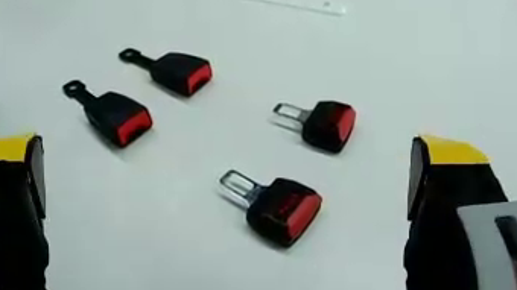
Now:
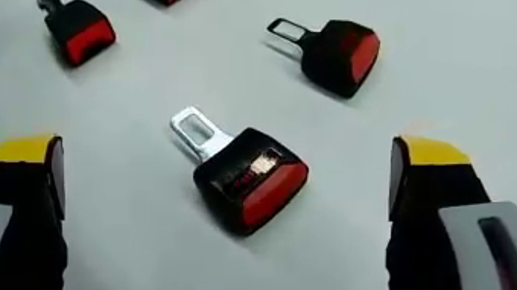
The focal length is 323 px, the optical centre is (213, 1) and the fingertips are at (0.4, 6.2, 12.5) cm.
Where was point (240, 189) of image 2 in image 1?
[283, 214]
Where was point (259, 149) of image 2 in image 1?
[289, 189]
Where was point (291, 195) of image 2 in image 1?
[314, 216]
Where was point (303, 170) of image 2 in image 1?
[318, 200]
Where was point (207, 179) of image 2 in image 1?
[258, 213]
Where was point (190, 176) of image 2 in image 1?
[242, 215]
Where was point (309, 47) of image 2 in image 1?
[306, 122]
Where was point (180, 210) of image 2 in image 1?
[235, 239]
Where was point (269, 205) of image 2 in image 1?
[302, 224]
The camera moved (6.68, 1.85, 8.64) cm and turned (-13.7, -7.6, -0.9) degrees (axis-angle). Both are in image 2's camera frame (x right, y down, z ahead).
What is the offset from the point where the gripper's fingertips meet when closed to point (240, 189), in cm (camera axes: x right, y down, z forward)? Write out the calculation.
In image 1: (283, 214)
Lens distortion: too large to triangulate
Estimated depth: about 14.2 cm
Right of the camera: about 1.4 cm
Down from the camera: about 9.5 cm
Offset = (right, down, depth) - fingertips = (1.4, 9.5, 14.2) - (0.4, 6.2, 12.5) = (1.0, 3.3, 1.7) cm
Between the fingers? no
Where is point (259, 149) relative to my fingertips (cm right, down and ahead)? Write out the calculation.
In image 1: (289, 189)
Lens distortion: too large to triangulate
Estimated depth: about 16.1 cm
Right of the camera: about 2.5 cm
Down from the camera: about 8.1 cm
Offset = (right, down, depth) - fingertips = (2.5, 8.1, 16.1) - (0.4, 6.2, 12.5) = (2.1, 1.9, 3.6) cm
Between the fingers? no
